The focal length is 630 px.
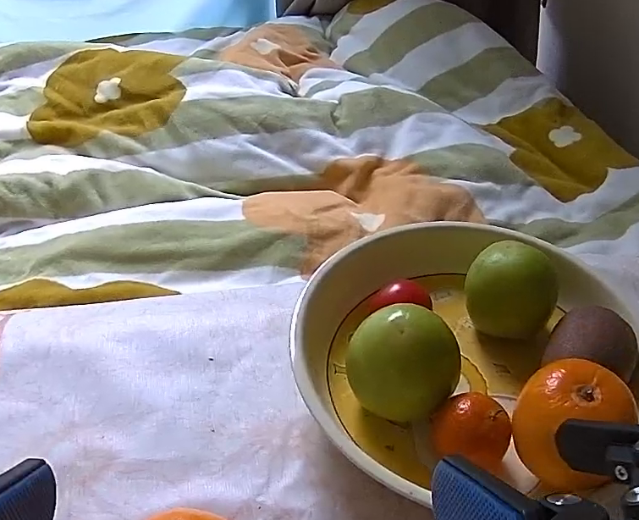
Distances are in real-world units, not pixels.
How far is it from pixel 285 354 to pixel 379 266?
76mm

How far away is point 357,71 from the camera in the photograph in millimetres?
1107

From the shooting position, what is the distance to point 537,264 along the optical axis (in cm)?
32.7

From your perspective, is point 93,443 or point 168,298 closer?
point 93,443

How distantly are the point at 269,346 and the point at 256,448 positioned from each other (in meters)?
0.066

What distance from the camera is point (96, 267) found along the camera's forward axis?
65.8 centimetres

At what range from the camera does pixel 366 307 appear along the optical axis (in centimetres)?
35.2

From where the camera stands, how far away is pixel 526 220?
0.745 meters

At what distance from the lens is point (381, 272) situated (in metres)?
0.366

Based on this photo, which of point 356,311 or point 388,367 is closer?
point 388,367

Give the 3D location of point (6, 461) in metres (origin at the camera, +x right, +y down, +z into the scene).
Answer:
(-0.153, 0.097, 0.271)

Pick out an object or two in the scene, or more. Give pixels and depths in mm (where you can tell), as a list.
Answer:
- cream bowl (309, 353): 304 mm
- striped floral quilt (85, 158): 810 mm
- large orange (571, 412)

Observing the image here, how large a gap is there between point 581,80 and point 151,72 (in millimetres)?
899

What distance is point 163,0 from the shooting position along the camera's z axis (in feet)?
4.490

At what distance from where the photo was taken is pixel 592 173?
2.635 feet

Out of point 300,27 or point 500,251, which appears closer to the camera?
point 500,251

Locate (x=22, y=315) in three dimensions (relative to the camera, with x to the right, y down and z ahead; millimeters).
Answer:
(-183, 32, 359)

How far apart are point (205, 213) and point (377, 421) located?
0.460 metres
